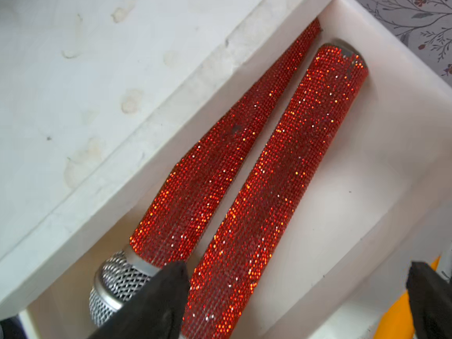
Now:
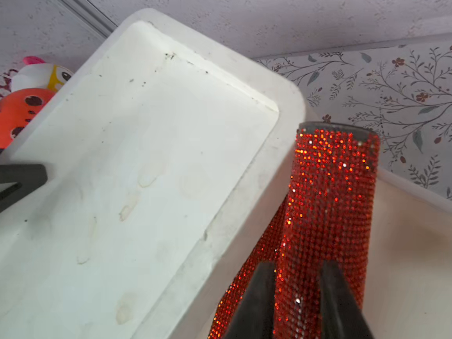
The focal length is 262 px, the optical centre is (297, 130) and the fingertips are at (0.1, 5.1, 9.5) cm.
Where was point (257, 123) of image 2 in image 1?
out of view
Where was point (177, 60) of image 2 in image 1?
out of view
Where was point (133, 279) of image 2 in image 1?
[137, 78]
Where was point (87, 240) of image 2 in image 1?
[72, 36]
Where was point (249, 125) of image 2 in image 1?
out of view
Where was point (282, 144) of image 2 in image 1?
out of view
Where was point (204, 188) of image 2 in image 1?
[217, 4]
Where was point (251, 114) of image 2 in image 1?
out of view
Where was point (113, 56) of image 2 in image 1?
out of view
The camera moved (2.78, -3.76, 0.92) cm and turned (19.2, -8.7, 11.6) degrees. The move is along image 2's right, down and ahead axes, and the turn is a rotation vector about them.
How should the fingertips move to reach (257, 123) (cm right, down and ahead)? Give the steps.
In image 1: out of view, so can't triangulate
Depth by eye: about 16.3 cm
Right of the camera = (x - centre x) * depth / focal length = (257 - 297) * 16.3 / 262 = -2.5 cm
Down from the camera = (y - centre y) * depth / focal length = (123 - 130) * 16.3 / 262 = -0.4 cm
Offset = (right, down, depth) - fingertips = (-2.5, -0.4, 16.3) - (0.1, 5.1, 9.5) = (-2.6, -5.5, 6.8) cm
Would closing now pinch that exact spot? no
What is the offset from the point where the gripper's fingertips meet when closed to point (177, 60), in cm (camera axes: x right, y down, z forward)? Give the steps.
In image 1: out of view, so can't triangulate
Depth by eye: about 23.7 cm
Right of the camera: about -10.9 cm
Down from the camera: about -5.9 cm
Offset = (right, down, depth) - fingertips = (-10.9, -5.9, 23.7) - (0.1, 5.1, 9.5) = (-11.0, -11.0, 14.2) cm
Would closing now pinch that exact spot? no
